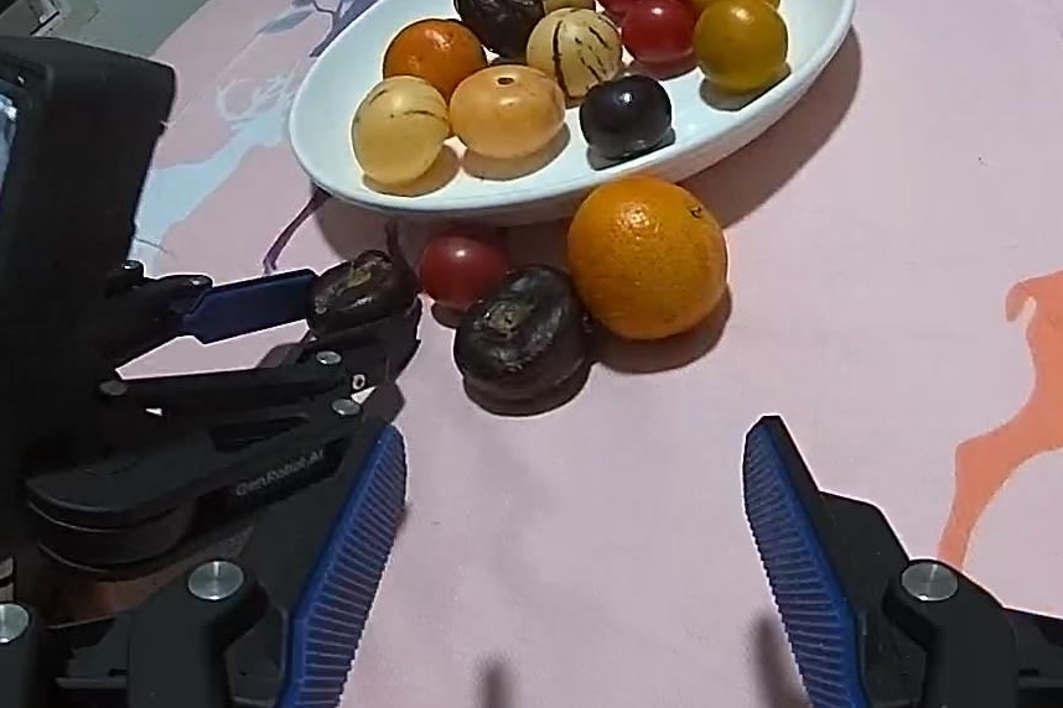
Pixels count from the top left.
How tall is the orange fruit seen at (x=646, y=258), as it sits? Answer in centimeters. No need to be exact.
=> 4
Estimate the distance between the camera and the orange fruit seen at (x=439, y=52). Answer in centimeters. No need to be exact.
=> 31
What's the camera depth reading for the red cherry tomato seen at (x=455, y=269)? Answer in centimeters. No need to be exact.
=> 25
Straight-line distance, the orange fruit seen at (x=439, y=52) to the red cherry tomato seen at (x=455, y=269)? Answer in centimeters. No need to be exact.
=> 11
